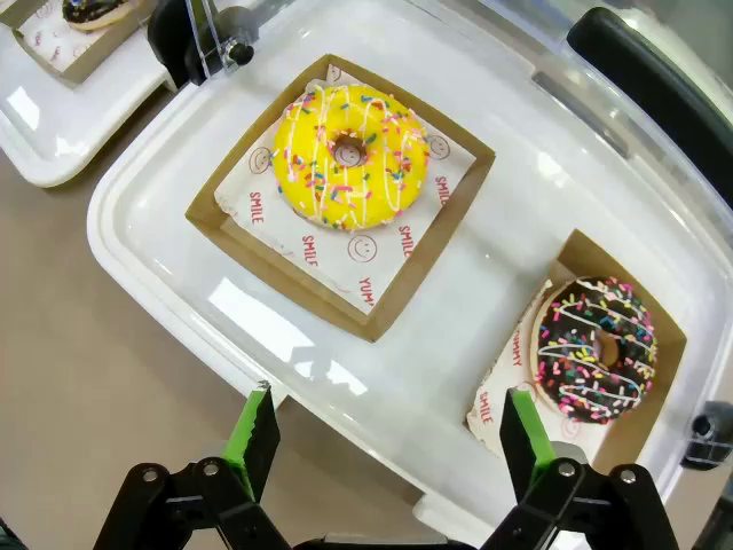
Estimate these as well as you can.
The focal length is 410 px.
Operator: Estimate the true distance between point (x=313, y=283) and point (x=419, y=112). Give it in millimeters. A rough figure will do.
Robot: approx. 128 millimeters
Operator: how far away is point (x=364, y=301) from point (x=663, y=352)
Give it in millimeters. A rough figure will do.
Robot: approx. 220 millimeters
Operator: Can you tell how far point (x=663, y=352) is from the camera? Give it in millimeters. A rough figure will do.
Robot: approx. 244 millimeters
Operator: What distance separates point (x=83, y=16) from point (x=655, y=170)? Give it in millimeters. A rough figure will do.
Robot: approx. 497 millimeters
